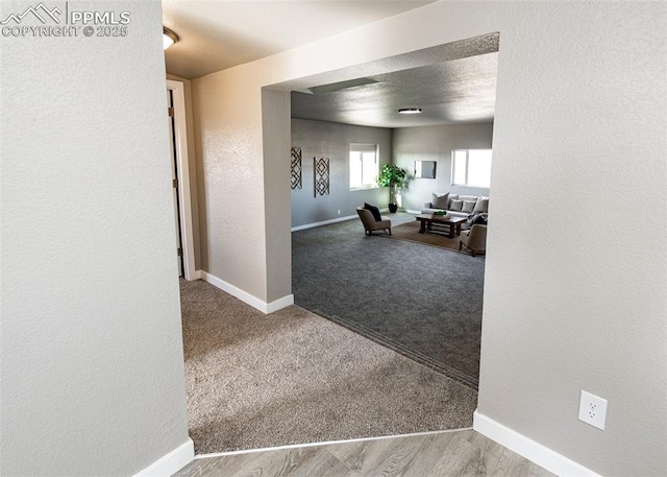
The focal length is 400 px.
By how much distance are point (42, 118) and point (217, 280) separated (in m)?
3.34

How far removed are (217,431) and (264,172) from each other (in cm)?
221

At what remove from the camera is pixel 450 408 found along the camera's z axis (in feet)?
8.05

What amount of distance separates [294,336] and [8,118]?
2560mm

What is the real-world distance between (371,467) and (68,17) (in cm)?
230

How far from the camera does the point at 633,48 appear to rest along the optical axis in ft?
5.00

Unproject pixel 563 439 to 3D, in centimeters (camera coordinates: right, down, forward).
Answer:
(110, 97, 192)

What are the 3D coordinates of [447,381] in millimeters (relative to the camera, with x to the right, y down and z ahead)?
(788, 987, 2758)

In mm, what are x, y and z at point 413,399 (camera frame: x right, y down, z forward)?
(510, 1027, 2555)

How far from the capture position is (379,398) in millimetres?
2564

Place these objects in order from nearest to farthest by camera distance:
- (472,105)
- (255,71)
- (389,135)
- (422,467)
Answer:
(422,467), (255,71), (472,105), (389,135)

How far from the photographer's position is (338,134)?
31.2 feet

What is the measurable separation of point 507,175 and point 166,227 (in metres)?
1.62

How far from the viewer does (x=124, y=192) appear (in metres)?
1.63

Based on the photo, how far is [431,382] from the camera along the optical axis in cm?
275

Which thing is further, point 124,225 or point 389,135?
point 389,135

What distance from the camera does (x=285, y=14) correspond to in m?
2.33

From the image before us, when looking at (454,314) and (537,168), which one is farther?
(454,314)

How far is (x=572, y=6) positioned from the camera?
165 cm

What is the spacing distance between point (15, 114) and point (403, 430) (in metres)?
2.29

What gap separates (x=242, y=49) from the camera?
3.11 meters

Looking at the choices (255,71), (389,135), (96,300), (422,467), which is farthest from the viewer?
(389,135)
